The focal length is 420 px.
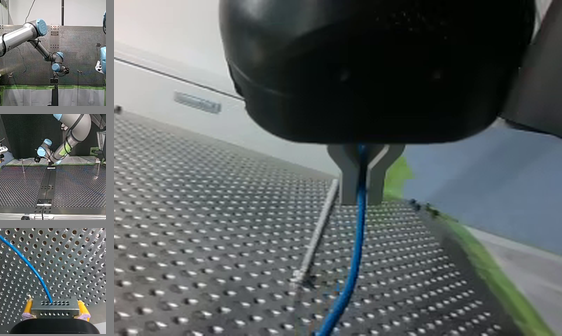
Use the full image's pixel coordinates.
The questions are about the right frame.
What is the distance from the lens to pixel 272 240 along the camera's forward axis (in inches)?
14.84

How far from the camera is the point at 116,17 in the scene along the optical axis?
1.304 m

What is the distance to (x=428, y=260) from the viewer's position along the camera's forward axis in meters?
0.461

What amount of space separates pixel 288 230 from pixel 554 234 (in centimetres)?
68.4

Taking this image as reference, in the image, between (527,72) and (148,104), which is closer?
(148,104)

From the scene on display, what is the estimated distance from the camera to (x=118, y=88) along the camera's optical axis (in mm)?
1101

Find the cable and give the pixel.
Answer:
(355, 252)

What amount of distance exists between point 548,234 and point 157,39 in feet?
3.980

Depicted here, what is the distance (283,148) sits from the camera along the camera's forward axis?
1149mm

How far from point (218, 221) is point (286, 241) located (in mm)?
64

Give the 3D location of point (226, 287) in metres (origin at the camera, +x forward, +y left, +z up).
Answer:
(0.277, 0.073, -0.079)

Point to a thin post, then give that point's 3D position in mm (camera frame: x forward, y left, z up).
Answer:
(317, 234), at (316, 15, -50)

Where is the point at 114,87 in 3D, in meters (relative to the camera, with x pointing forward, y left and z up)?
(1.100, 0.579, 0.208)

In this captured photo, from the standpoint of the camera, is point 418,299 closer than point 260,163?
Yes

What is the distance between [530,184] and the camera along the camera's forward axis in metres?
1.011

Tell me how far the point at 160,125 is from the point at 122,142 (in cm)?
14.9

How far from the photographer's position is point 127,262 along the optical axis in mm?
266

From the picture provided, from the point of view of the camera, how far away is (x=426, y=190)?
0.941 metres

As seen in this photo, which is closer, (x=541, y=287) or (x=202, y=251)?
(x=202, y=251)
